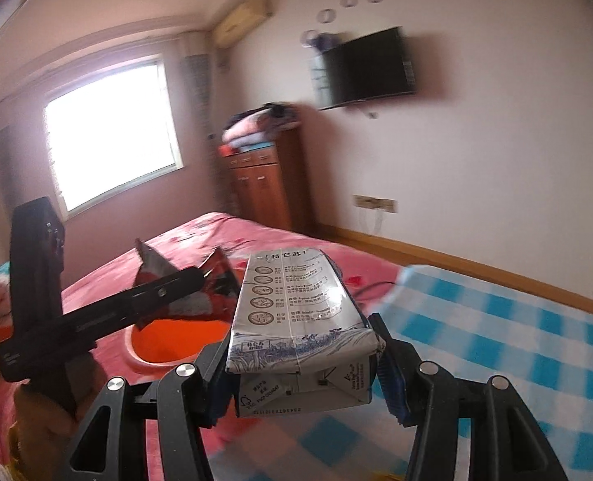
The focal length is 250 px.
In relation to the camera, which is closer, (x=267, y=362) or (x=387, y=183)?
(x=267, y=362)

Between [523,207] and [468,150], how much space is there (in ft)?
1.413

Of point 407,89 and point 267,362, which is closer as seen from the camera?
point 267,362

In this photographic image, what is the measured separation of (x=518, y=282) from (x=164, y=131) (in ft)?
11.001

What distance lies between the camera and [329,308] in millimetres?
104

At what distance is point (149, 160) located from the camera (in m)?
2.311

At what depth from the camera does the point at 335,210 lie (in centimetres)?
207.9

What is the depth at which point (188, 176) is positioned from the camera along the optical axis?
2527 millimetres

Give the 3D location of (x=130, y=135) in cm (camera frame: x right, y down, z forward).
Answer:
(-175.9, -113.1, 210.6)

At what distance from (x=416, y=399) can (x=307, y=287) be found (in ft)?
0.239

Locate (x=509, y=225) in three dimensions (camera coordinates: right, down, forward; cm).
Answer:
(114.2, -10.1, 101.8)

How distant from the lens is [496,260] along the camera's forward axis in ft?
3.751

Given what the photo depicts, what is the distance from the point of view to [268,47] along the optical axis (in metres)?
1.795

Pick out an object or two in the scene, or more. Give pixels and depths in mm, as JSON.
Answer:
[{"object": "blue checked cloth", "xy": [515, 346], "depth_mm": 247}, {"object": "bin", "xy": [177, 338], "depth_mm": 371}, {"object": "wooden cabinet", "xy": [264, 181], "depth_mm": 2157}, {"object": "flattened blue-and-white milk carton", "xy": [297, 309], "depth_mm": 105}, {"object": "red wrapper", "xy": [216, 282], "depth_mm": 202}]

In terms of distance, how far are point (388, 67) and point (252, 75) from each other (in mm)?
1540

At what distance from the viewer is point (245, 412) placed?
0.081 m

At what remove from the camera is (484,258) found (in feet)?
3.960

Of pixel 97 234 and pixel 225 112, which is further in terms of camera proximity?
pixel 225 112
